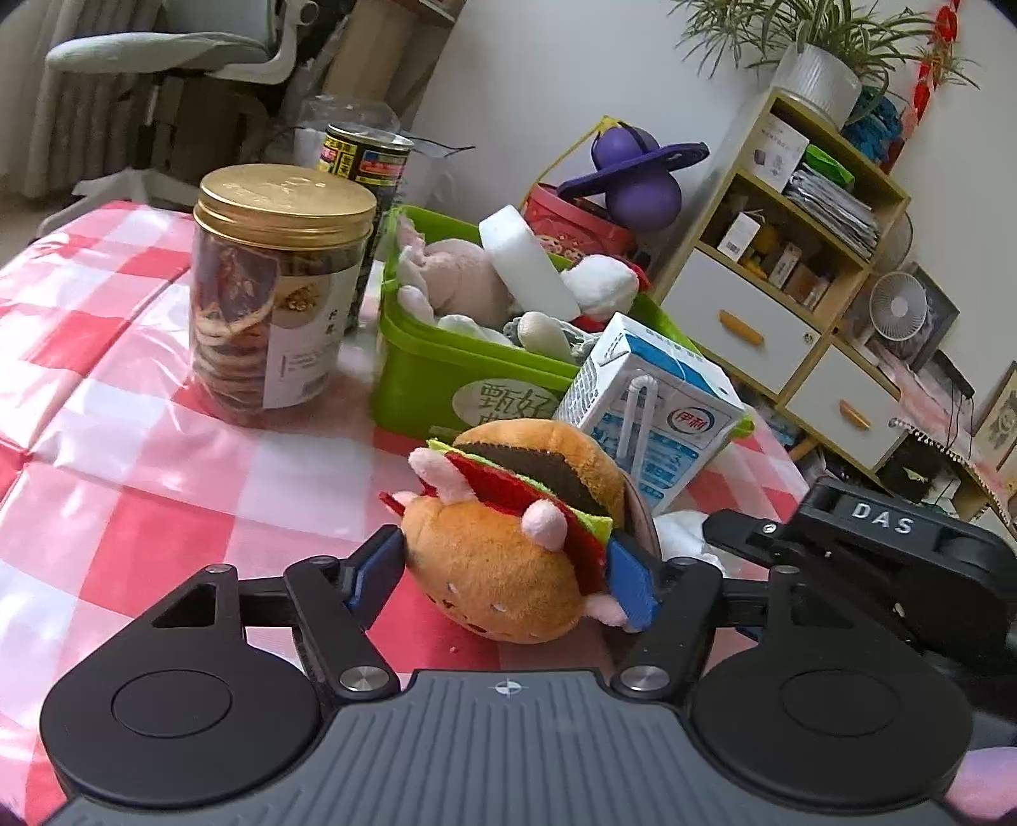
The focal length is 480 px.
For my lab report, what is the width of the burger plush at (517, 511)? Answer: It measures about 6.9 centimetres.
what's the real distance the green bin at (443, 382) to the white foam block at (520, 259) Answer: About 10.2 centimetres, straight-line.
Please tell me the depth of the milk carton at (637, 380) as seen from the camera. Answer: I'd say 17.9 centimetres.
